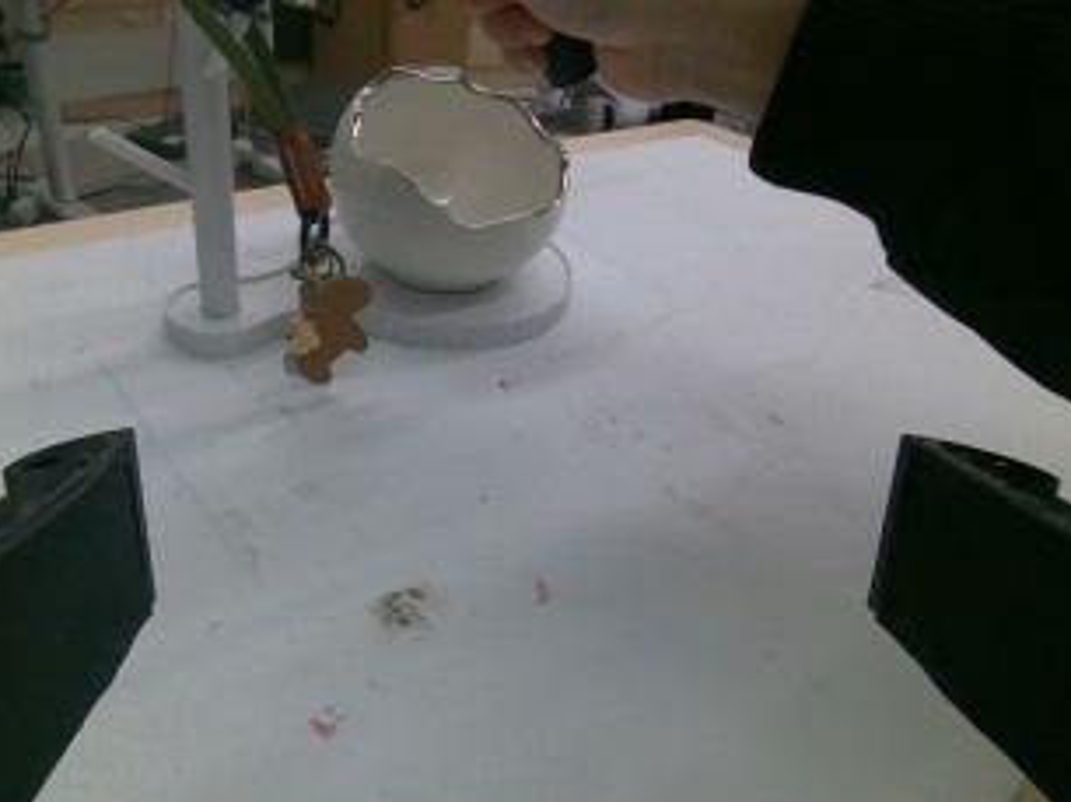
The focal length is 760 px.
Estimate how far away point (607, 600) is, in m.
0.285
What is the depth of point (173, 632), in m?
0.251
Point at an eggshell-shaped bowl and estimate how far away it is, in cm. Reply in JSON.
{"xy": [446, 166], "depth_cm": 46.7}
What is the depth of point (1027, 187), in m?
0.213
